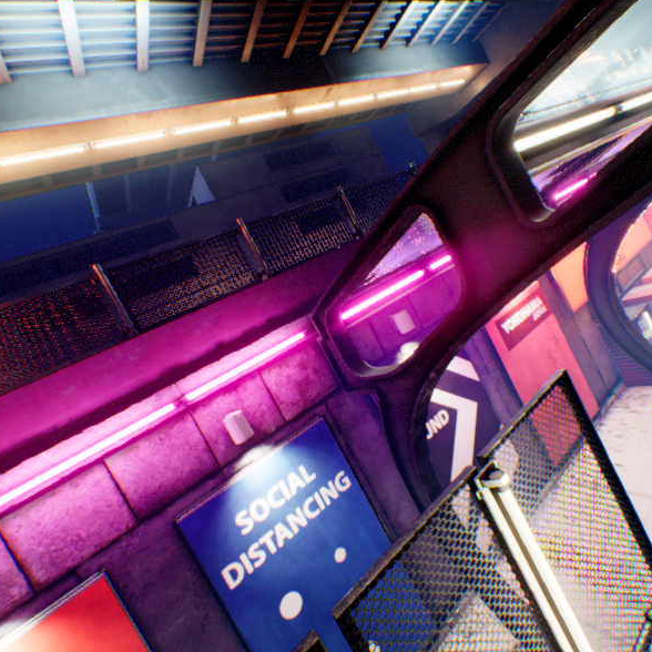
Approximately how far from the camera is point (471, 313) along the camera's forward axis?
326cm

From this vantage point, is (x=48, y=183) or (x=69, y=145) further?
(x=48, y=183)

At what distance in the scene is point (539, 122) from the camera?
10.7 ft

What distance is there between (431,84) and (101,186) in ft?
127

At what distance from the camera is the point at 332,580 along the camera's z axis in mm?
5572

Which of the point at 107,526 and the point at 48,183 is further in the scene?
the point at 48,183

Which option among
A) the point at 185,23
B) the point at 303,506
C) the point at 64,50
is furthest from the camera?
the point at 185,23

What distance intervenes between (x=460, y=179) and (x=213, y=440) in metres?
4.70

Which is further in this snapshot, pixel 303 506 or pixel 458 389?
pixel 458 389

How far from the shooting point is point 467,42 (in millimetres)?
19173

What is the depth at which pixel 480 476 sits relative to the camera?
2.21m

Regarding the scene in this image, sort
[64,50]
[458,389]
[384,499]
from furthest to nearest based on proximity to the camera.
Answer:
[64,50] → [458,389] → [384,499]

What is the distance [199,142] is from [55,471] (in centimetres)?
1259

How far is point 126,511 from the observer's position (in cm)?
466

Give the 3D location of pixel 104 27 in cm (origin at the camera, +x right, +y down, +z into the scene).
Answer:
(-581, -783, 945)

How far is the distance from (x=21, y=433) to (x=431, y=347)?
5093mm

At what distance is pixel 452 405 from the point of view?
7.42 m

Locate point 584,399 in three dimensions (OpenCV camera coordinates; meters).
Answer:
(6.97, 2.00, 9.53)

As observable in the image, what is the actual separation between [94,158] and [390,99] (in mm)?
13720

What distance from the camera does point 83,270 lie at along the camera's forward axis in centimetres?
2401

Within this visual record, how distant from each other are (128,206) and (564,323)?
5218 cm

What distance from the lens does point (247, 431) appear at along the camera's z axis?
5.16 metres

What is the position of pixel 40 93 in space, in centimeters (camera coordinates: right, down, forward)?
(-756, -614, 950)
